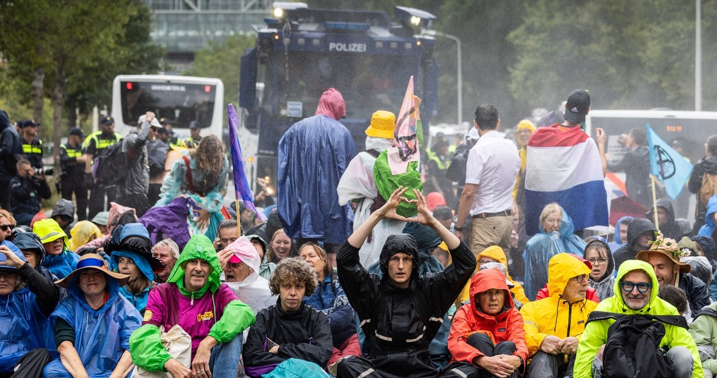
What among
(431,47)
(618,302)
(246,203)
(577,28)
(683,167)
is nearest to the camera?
(618,302)

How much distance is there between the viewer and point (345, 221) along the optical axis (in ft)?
26.2

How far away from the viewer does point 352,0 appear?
28.4 meters

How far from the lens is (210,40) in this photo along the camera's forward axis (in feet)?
228

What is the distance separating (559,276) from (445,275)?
84cm

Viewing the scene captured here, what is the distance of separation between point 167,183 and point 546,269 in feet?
12.8

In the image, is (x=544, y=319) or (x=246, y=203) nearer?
(x=544, y=319)

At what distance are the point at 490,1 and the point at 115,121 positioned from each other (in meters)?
18.7

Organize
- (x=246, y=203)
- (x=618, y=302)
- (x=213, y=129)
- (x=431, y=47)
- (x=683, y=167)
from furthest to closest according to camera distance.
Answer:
(x=213, y=129) > (x=431, y=47) > (x=683, y=167) > (x=246, y=203) > (x=618, y=302)

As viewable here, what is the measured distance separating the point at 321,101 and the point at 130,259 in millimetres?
2489

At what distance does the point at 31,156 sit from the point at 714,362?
10.9 meters

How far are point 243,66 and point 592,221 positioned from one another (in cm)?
791

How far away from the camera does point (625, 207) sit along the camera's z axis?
1116 cm

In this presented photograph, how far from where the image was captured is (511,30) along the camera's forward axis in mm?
33969

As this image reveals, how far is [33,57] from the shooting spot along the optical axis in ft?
66.1

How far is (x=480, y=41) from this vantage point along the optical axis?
118 ft

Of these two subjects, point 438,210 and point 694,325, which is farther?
point 438,210

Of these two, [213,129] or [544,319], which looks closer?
[544,319]

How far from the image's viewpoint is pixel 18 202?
40.7ft

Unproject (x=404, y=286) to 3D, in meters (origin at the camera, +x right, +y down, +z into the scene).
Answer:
(0.31, 0.67, 5.96)

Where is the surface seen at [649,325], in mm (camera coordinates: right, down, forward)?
(1828, 857, 5441)

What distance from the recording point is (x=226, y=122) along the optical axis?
3012cm

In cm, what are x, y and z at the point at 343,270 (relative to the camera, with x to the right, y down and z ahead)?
(-10, 55, 586)
